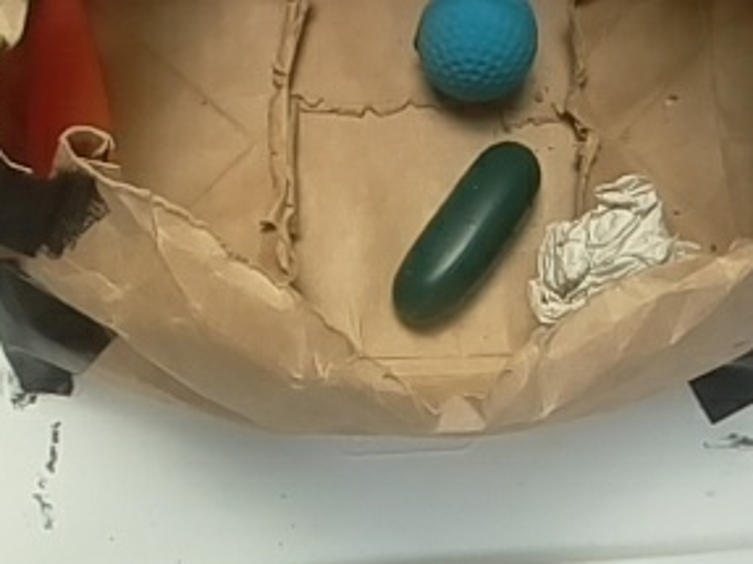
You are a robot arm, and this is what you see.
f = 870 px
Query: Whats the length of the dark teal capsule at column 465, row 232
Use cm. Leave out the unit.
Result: 7.3
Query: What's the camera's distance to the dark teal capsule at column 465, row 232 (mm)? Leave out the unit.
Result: 292
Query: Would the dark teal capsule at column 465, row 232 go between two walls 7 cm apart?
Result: yes
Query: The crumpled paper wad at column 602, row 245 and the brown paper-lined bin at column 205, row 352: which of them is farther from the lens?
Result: crumpled paper wad
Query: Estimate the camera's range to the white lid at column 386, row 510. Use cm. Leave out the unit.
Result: 30.0
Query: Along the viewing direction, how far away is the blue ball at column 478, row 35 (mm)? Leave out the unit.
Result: 280
